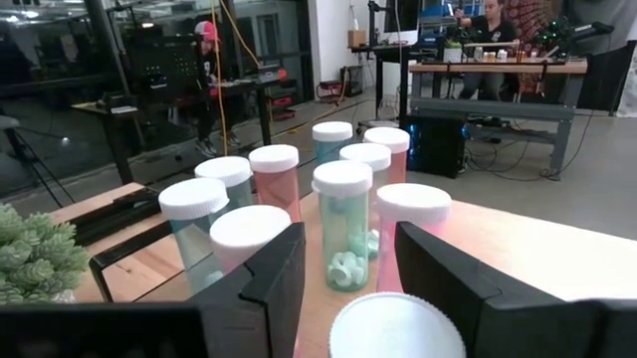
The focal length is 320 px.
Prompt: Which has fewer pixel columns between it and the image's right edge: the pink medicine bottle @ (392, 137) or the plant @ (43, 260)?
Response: The pink medicine bottle

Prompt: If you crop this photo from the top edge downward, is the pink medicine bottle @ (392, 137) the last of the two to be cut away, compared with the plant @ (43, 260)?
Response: No

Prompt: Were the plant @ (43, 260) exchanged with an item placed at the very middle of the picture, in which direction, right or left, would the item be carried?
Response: Left

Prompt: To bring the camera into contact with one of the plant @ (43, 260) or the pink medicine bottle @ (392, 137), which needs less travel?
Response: The pink medicine bottle

